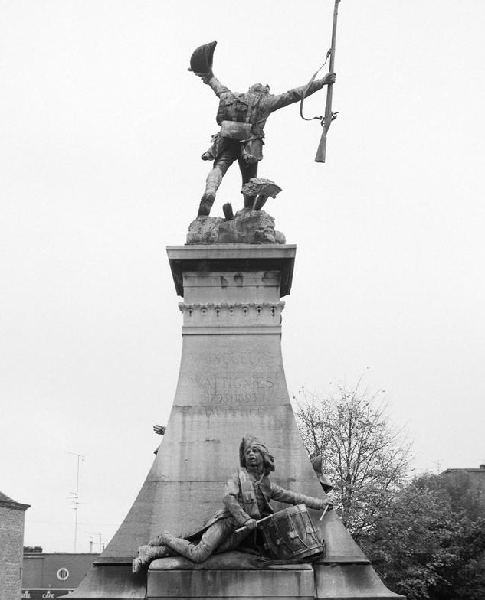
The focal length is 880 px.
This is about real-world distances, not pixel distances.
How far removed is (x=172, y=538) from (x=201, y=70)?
6995 mm

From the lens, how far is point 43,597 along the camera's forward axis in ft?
222

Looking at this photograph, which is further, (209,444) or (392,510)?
(392,510)

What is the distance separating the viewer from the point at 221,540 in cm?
928

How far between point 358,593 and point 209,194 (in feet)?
19.0

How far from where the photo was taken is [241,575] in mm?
9223

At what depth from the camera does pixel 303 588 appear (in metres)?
9.14

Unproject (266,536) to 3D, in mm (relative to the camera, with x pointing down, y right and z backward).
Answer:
(2568, 258, -9342)

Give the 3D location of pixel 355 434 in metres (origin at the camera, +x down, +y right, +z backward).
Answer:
(5.10, 4.30, -33.04)

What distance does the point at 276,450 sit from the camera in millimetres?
10364

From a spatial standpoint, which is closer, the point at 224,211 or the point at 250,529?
the point at 250,529

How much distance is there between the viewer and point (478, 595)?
139 feet

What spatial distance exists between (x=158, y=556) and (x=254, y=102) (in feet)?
21.7

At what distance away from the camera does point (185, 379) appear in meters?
10.9

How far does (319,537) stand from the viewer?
9411mm

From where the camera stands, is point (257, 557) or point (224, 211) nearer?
point (257, 557)

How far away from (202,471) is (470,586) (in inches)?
1414

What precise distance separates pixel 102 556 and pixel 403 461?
2608cm

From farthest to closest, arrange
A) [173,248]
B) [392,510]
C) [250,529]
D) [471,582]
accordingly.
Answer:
[471,582]
[392,510]
[173,248]
[250,529]

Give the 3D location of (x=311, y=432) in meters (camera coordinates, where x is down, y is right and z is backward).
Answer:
(4.96, 2.59, -32.61)

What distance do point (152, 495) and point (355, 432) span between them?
78.1ft

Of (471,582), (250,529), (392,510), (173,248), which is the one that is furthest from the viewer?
(471,582)

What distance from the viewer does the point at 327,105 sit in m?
12.5
